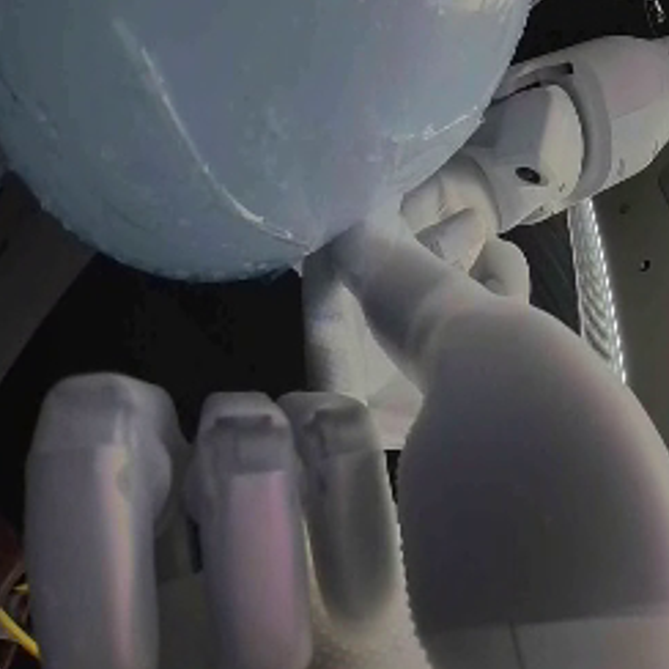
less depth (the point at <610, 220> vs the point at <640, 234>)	the point at <640, 234>
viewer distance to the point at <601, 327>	1.63m
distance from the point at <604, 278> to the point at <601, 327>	0.29m
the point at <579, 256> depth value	1.99m
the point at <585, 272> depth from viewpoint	1.89m
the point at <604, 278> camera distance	1.75m
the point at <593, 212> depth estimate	2.03m
